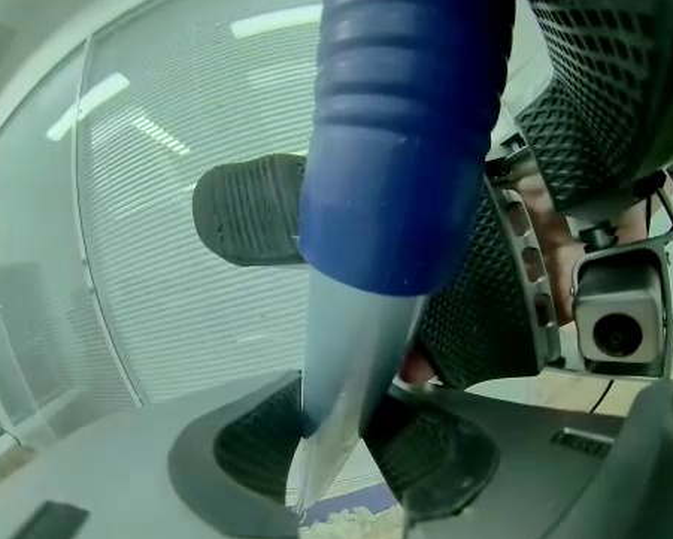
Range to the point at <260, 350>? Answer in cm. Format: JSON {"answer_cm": 68.7}
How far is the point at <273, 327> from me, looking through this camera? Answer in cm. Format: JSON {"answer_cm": 68.1}
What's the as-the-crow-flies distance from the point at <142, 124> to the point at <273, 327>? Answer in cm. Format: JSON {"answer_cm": 92.8}
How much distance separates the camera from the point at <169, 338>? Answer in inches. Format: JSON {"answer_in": 25.9}
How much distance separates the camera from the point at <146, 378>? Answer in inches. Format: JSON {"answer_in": 26.3}
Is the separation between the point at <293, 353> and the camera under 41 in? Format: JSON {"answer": true}
